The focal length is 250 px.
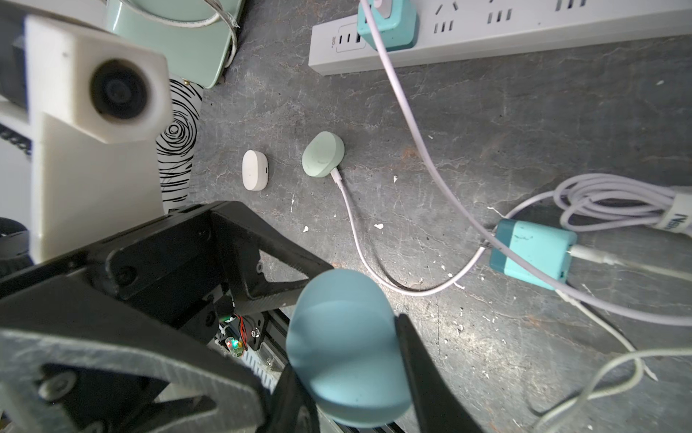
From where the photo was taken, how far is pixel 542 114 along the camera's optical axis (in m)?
0.228

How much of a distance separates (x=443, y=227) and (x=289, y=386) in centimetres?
22.1

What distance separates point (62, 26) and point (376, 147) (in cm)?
27.0

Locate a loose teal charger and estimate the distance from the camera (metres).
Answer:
[531, 254], 0.194 metres

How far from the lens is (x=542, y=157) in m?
0.225

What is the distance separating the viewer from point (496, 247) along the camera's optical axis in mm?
214

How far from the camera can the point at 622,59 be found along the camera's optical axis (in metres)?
0.205

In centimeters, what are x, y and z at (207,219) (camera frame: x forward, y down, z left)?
(12.7, 0.2, 7.3)

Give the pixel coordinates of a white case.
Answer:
(255, 170)

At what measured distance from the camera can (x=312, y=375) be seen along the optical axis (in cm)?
7.7

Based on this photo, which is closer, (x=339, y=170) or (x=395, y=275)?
(x=395, y=275)

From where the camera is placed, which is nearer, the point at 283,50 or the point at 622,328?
the point at 622,328

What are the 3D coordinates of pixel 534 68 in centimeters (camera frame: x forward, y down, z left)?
(23.5, -13.0, -17.8)

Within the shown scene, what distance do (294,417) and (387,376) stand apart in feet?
0.096

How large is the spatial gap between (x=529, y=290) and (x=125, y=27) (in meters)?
0.665

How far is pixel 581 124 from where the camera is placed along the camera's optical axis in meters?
0.214

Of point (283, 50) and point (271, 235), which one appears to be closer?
point (271, 235)

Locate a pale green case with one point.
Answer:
[323, 153]

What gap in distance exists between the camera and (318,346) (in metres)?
0.078

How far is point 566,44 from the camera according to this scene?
0.217 m
